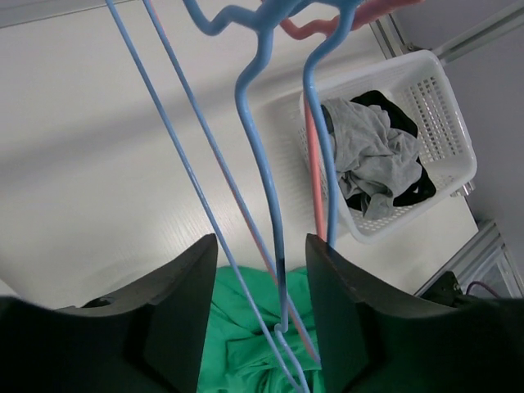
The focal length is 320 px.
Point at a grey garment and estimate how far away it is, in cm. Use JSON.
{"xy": [377, 165], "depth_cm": 52.3}
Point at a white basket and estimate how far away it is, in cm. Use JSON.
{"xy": [412, 79], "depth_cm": 65.0}
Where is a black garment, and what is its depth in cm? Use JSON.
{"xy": [422, 188], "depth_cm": 56.1}
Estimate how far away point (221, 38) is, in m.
0.551
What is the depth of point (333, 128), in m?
0.519
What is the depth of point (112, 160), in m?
0.461
